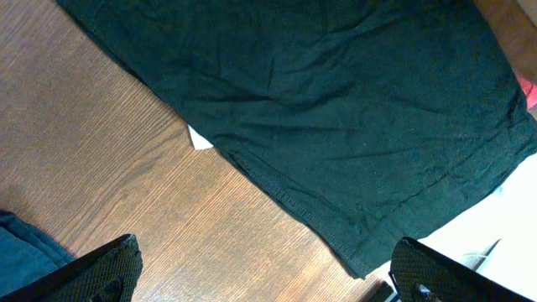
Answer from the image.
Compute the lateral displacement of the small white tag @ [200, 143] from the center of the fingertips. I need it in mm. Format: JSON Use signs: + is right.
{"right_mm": -75}

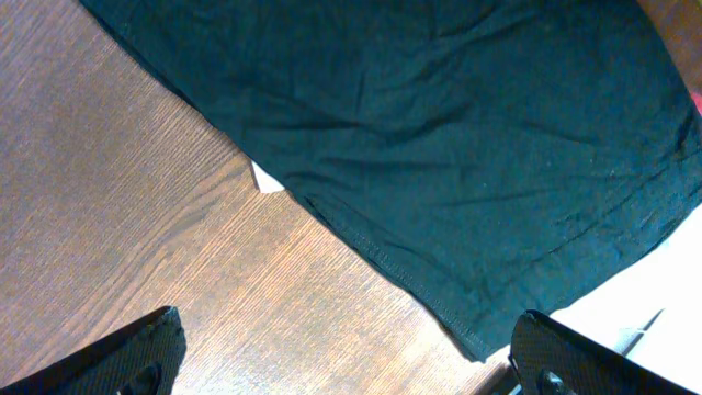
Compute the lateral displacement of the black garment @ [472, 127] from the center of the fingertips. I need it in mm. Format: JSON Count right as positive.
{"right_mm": 105}

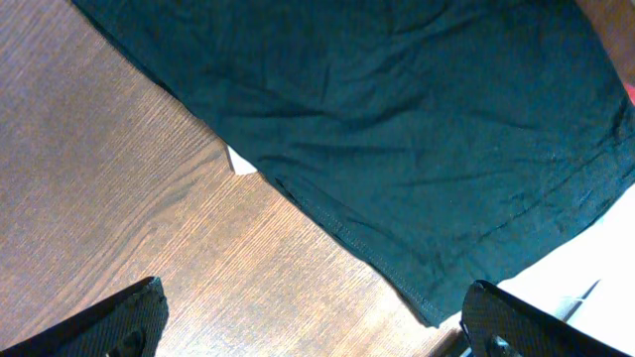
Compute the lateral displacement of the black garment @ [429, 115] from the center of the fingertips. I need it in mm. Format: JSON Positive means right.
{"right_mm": 108}

